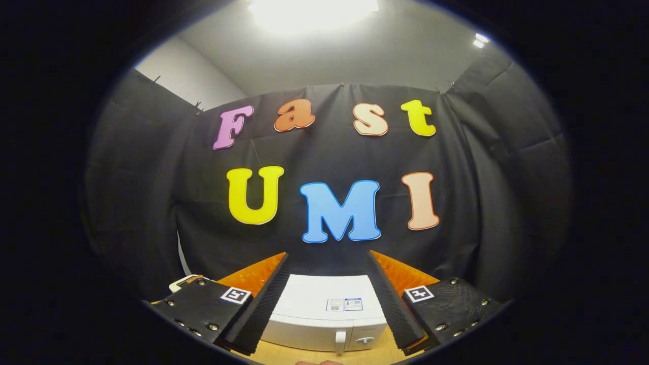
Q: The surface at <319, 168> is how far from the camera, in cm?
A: 71.2 cm
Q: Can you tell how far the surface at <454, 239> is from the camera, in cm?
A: 58.8 cm
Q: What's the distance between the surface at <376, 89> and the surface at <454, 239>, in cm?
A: 103.4 cm
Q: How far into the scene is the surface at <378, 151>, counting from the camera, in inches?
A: 28.2 in
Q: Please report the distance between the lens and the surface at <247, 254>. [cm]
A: 66.2 cm
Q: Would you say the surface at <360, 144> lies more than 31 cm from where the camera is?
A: yes
